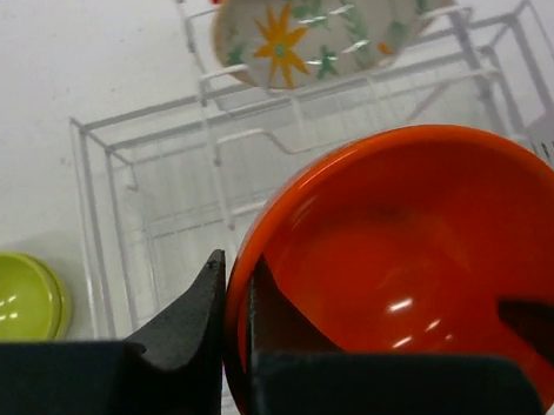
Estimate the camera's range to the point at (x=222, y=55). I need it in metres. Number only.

0.217

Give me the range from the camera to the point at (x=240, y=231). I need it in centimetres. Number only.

48.2

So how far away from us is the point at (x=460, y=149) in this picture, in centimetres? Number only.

12.2

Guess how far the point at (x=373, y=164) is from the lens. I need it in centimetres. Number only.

13.7

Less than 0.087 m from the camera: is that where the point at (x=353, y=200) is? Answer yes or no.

No

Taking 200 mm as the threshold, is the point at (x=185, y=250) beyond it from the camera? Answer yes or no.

Yes

